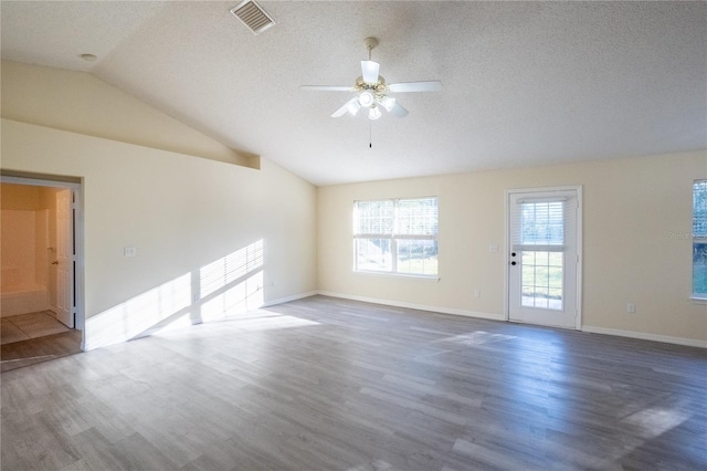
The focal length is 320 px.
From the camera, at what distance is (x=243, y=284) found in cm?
561

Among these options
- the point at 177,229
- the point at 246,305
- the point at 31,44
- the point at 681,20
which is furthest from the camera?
the point at 246,305

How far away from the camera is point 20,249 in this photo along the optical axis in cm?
562

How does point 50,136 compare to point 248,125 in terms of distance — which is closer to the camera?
point 50,136

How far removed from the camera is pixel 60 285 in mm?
5016

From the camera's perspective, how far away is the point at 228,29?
9.77 feet

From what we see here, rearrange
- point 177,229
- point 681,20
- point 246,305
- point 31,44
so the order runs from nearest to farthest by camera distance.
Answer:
1. point 681,20
2. point 31,44
3. point 177,229
4. point 246,305

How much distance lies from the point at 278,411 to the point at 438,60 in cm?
337

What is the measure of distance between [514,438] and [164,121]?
568 cm

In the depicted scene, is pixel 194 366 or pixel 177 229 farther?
pixel 177 229

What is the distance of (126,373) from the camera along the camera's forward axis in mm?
3205

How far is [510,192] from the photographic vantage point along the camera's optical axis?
4.98 m

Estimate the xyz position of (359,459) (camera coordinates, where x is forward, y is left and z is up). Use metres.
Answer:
(1.98, -0.04, -1.40)

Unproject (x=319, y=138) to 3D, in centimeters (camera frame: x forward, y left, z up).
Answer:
(479, 51, 146)

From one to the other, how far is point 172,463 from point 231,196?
4146 millimetres

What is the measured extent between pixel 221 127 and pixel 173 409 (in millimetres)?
3966

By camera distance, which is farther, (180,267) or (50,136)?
(180,267)

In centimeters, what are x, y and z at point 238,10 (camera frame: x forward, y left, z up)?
(268, 98, 191)

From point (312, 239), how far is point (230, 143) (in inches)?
103

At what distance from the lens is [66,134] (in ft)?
11.9

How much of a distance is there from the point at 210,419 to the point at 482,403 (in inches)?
84.7

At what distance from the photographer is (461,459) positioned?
6.48 feet

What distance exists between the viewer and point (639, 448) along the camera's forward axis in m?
2.07
